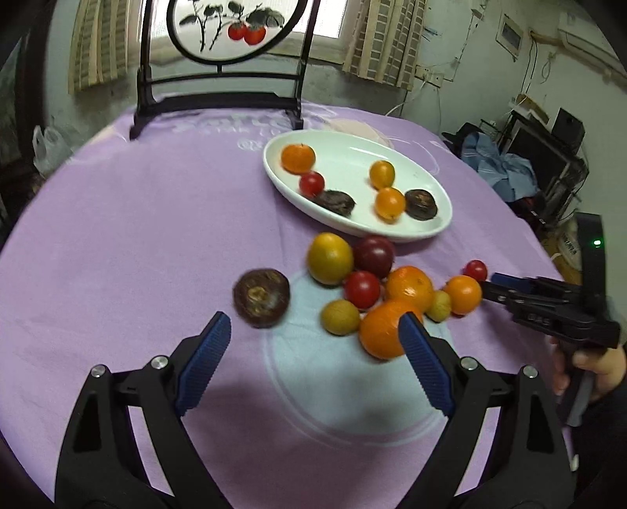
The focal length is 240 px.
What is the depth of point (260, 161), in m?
0.311
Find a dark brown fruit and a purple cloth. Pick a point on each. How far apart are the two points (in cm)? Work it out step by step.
Dark brown fruit: at (262, 292), depth ≈ 16.0 cm
Purple cloth: at (136, 242), depth ≈ 18.1 cm
Gap in the image plane ≈ 13.6 cm
Depth gap = 18.1 - 16.0 = 2.1 cm
Total distance = √(gap in the image plane² + depth gap²) = √(13.6² + 2.1²) = 13.8 cm
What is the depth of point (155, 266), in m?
0.172
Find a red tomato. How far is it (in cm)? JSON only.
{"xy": [362, 287], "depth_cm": 17.5}
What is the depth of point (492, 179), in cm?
83.1
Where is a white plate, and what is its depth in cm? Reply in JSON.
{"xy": [345, 157], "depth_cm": 35.9}
